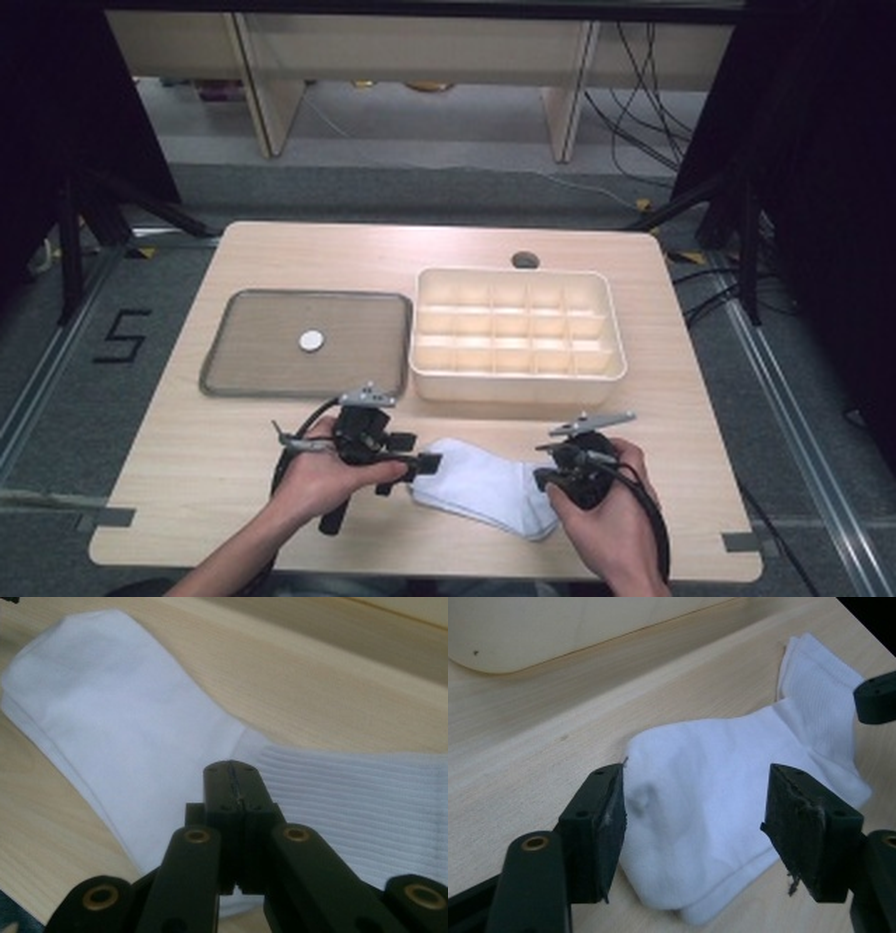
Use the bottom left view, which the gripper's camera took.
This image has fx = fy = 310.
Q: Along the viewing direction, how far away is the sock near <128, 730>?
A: 17.1 cm, roughly.
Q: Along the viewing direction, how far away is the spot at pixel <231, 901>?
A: 13.9 cm, roughly.
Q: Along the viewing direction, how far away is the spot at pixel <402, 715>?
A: 16.1 cm, roughly.
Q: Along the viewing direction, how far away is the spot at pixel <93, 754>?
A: 16.8 cm, roughly.
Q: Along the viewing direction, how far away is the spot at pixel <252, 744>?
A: 16.4 cm, roughly.
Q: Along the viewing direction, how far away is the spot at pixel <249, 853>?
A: 7.5 cm, roughly.
